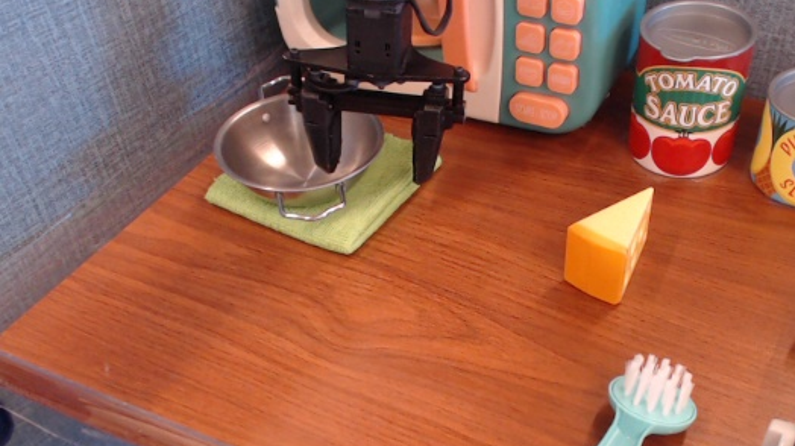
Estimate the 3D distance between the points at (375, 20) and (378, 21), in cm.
0.2
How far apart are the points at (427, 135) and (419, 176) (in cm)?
2.9
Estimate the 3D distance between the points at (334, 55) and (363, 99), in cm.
2.8
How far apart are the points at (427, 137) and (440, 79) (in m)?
0.033
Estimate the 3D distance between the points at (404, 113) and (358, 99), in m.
0.026
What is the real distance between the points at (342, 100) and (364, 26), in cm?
5.1
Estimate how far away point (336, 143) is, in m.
0.547
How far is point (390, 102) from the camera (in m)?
0.516
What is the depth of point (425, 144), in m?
0.521
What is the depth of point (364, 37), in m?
0.486
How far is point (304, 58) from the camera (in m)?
0.505
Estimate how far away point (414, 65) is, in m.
0.508
